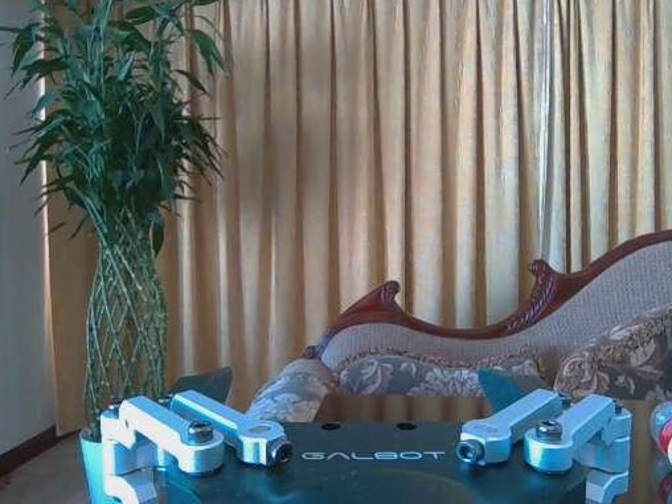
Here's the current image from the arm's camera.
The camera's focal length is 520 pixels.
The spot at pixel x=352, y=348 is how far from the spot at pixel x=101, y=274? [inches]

around 38.2 in

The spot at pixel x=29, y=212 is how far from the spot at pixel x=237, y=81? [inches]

around 48.8 in

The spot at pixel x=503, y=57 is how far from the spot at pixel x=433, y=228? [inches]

around 34.2 in

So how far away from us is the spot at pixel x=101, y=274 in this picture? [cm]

around 191.9 cm

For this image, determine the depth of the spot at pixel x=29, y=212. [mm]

around 2603 mm

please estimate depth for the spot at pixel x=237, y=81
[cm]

around 261.9 cm

